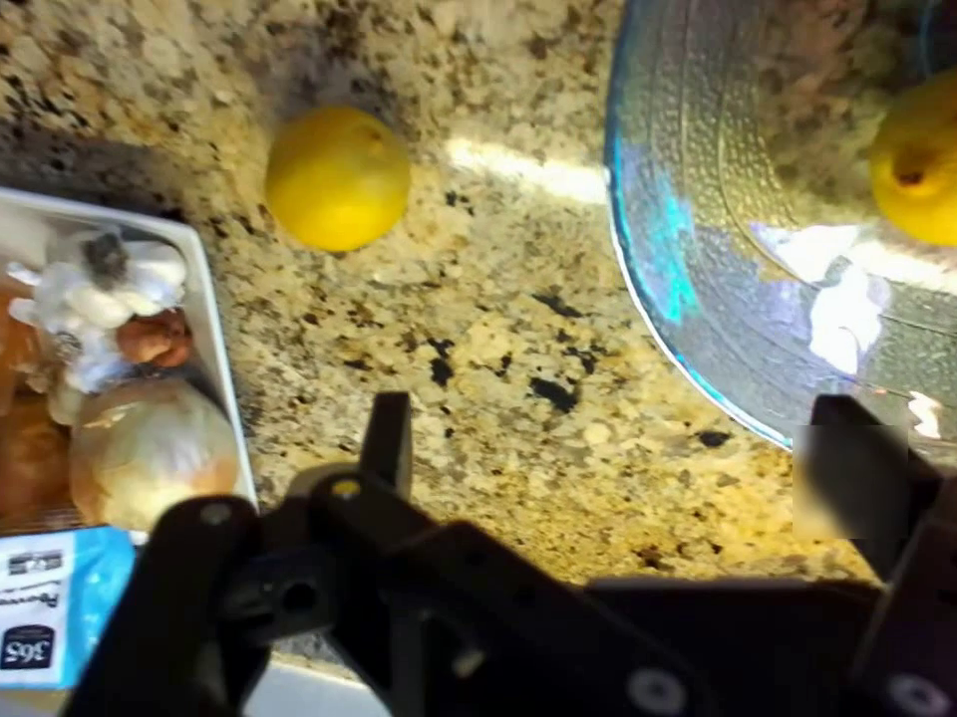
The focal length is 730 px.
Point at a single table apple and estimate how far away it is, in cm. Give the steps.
Pixel: (337, 180)
Opposite edges: (326, 251), (350, 107)
Apparent span = √((350 - 326)² + (251 - 107)²) = 146 px
True span ≈ 5.8 cm
Distance from the camera = focal length · true span / apparent span = 730 · 5.8 / 146 = 29.0 cm
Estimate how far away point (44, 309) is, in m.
0.353
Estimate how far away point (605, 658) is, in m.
0.073
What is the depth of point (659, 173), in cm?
21.8
